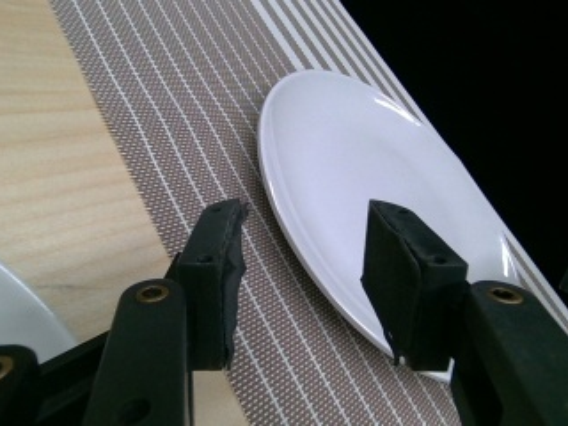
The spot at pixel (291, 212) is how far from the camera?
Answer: 18 cm
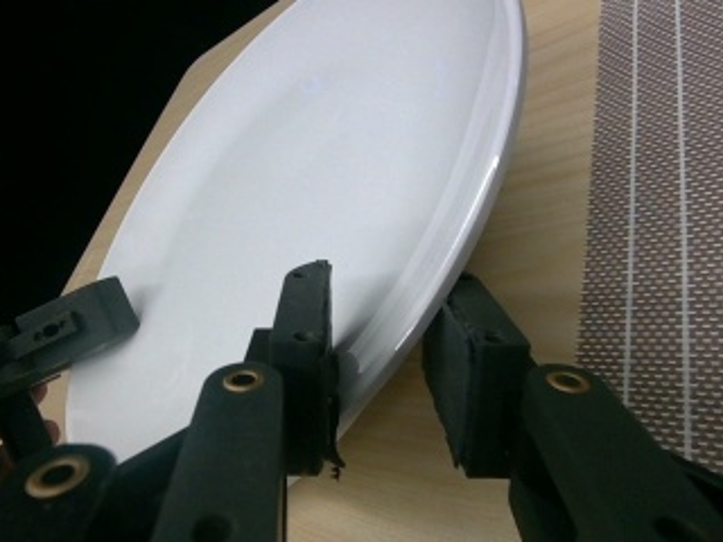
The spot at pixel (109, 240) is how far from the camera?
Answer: 46 cm
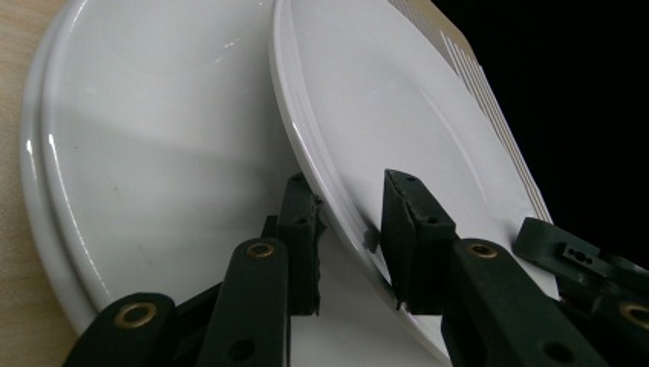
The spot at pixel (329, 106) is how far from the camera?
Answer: 15 cm
